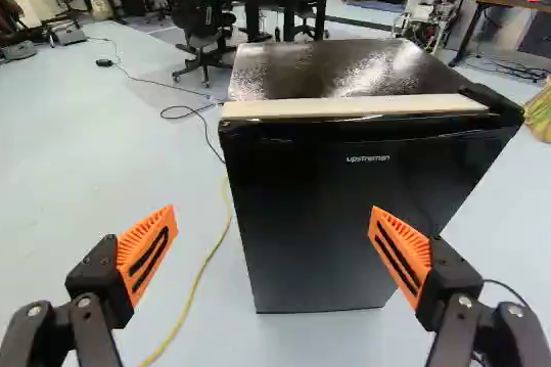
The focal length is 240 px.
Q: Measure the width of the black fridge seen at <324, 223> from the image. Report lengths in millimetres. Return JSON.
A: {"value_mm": 453}
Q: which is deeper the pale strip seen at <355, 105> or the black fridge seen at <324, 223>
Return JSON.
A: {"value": "black fridge"}
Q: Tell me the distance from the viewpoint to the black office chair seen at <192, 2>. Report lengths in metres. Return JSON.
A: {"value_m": 1.831}
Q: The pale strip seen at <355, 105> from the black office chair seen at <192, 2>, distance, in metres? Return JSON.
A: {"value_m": 1.960}
